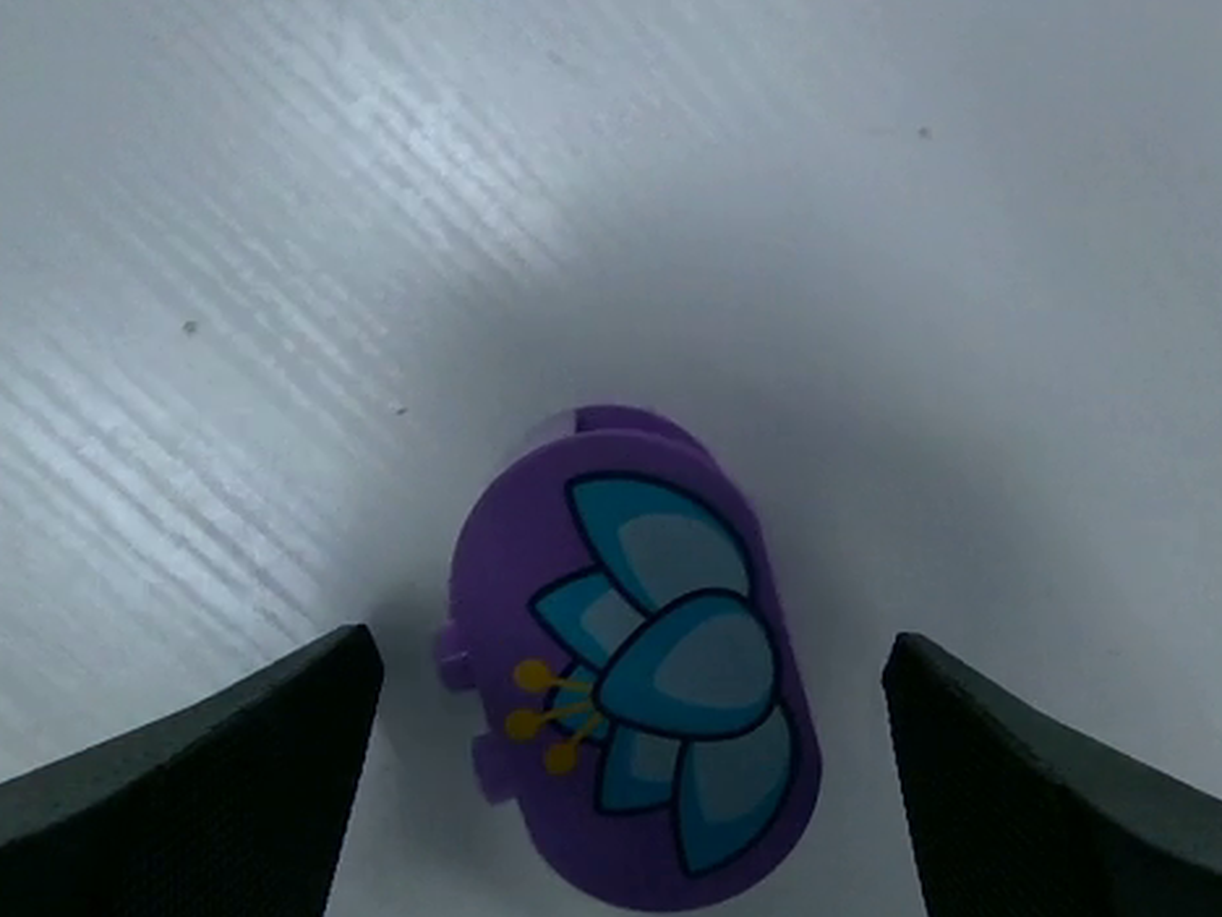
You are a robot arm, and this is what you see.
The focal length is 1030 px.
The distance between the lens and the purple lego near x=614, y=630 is 5 inches.
